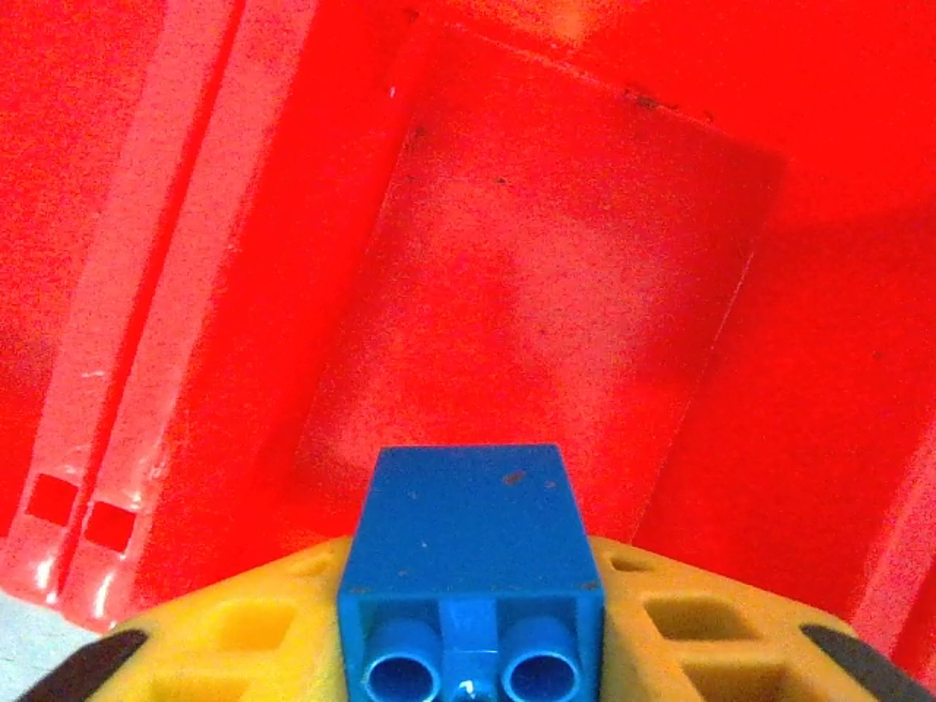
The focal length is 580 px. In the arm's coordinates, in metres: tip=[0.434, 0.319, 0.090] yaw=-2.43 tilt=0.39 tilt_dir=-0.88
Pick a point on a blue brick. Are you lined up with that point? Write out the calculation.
Blue brick: pixel (473, 595)
Where the gripper would land: (470, 569)
Gap right in the picture ≈ 0.000 m
Gap up in the picture ≈ 0.009 m (as if seen from straight overhead; perspective puts the point's pixel below the landing spot)
Picture right, in the arm's axes = (cos(yaw), sin(yaw)) = (cos(-2.43), sin(-2.43)) = (-0.757, -0.653)
Picture up, in the arm's axes = (-sin(yaw), cos(yaw)) = (0.653, -0.757)
Move = gap right × picture right + gap up × picture up = 0.000 × (-0.757, -0.653) + 0.009 × (0.653, -0.757) = (0.006, -0.007) m
Goal = tip + move = (0.434, 0.319) + (0.006, -0.007) = (0.440, 0.312) m
Distance to move = √(0.006² + (-0.007)²) = 0.009 m
Lined up (within 0.02 m)? 0.009 < 0.02, so yes
